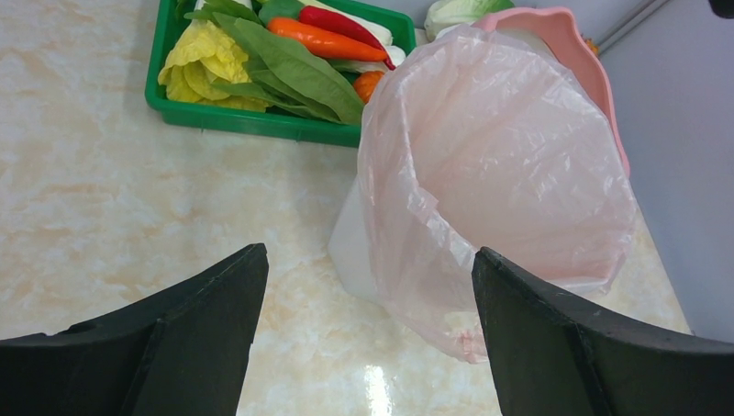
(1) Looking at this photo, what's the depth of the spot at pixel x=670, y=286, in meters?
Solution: ~0.744 meters.
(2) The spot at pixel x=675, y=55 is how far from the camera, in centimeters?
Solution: ~78.9 centimeters.
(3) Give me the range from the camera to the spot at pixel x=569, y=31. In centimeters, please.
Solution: ~66.1 centimeters.
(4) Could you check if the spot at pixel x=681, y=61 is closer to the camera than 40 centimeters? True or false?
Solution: False.
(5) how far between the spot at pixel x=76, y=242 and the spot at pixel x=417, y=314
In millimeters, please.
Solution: ~371 millimeters.
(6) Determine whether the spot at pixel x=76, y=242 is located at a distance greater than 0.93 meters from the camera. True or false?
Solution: False.
